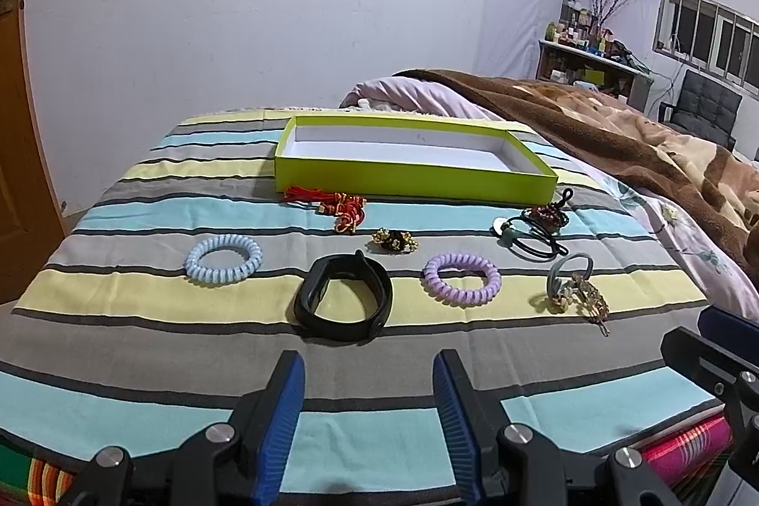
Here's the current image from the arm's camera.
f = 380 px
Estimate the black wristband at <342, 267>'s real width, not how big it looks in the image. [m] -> 0.055 m.
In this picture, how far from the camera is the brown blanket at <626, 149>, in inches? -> 27.4 in.
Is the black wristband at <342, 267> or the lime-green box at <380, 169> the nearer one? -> The black wristband.
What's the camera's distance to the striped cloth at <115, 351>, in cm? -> 18.1 cm.
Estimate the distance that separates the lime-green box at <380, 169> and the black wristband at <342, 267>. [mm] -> 121 mm.
